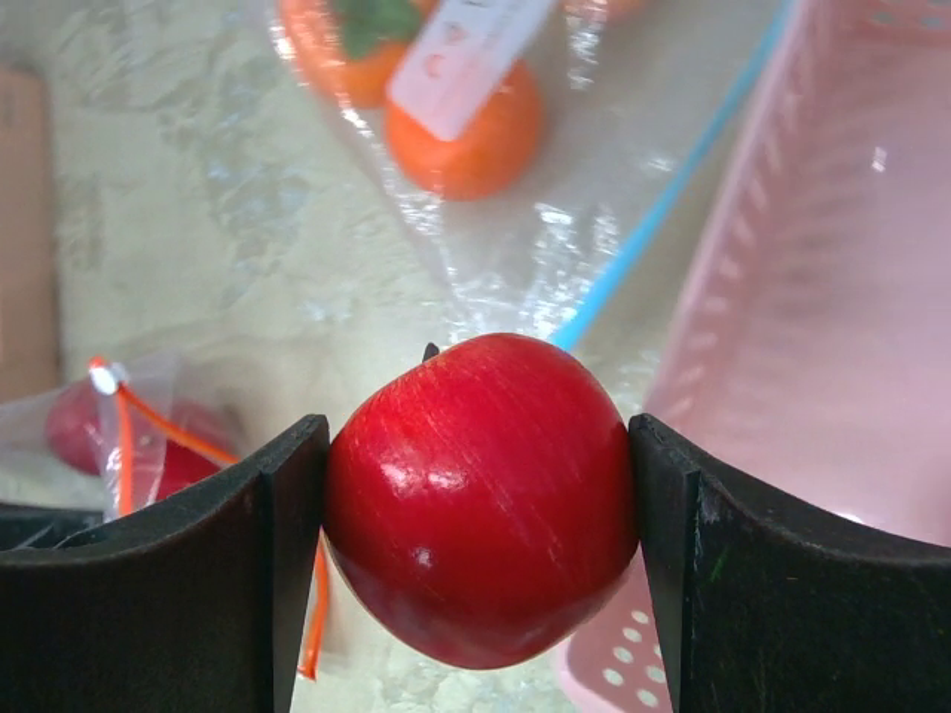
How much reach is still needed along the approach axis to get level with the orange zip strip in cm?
The approach-axis offset between the TCP and the orange zip strip is 10.3 cm.

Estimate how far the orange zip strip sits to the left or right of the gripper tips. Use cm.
The horizontal offset in the image from the tool tip to the orange zip strip is 19.5 cm left.

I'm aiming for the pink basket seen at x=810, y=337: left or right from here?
To bring the tool in line with the pink basket, nudge it right.

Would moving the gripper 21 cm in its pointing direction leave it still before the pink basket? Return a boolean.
false

